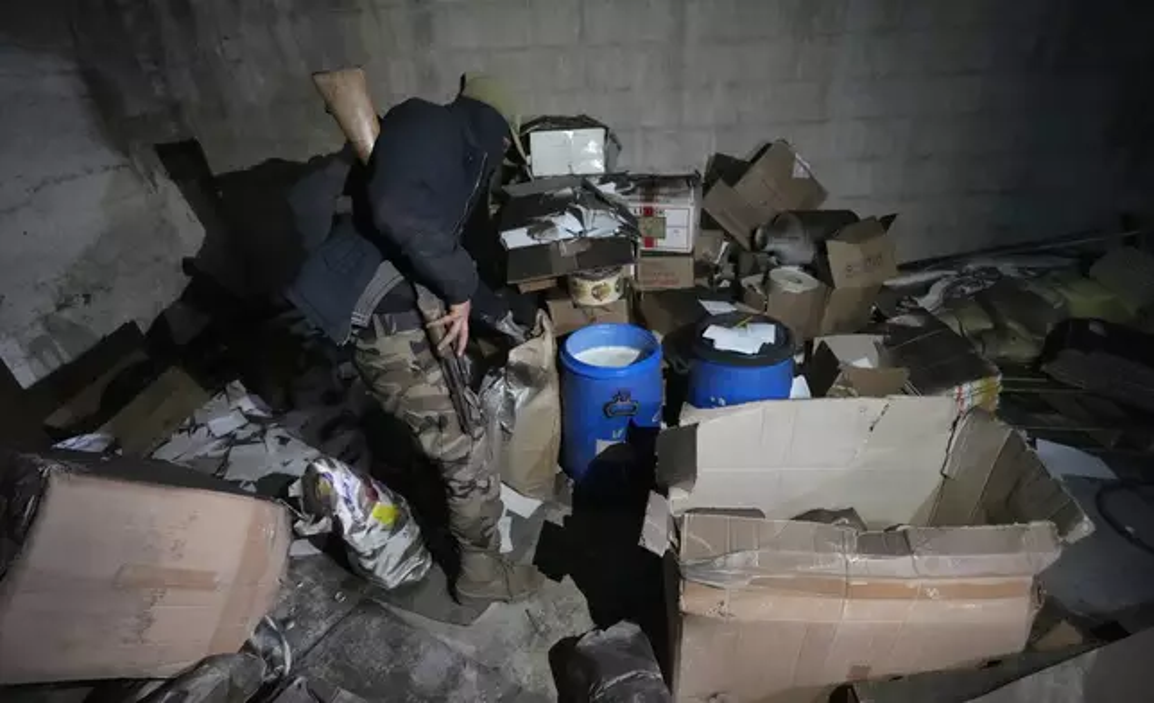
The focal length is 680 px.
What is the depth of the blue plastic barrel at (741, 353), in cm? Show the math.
Edge pixels: (687, 359), (795, 359)
True size ≈ 31.2 cm
Size in pixels = 795 - 687 = 108 px
Depth = focal length × true size / size in pixels = 680 × 31.2 / 108 = 196.4 cm
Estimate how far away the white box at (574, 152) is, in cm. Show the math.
Edge pixels: (529, 153), (609, 150)
True size ≈ 32.9 cm
Size in pixels = √((609 - 529)² + (153 - 150)²) = 80 px
Depth = focal length × true size / size in pixels = 680 × 32.9 / 80 = 279.6 cm
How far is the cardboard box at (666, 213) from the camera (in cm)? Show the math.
Edge pixels: (664, 174), (664, 253)
True size ≈ 30.3 cm
Size in pixels = 253 - 174 = 79 px
Depth = focal length × true size / size in pixels = 680 × 30.3 / 79 = 260.8 cm
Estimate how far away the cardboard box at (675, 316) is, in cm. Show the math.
Edge pixels: (638, 313), (706, 313)
True size ≈ 25.9 cm
Size in pixels = 706 - 638 = 68 px
Depth = focal length × true size / size in pixels = 680 × 25.9 / 68 = 259.0 cm
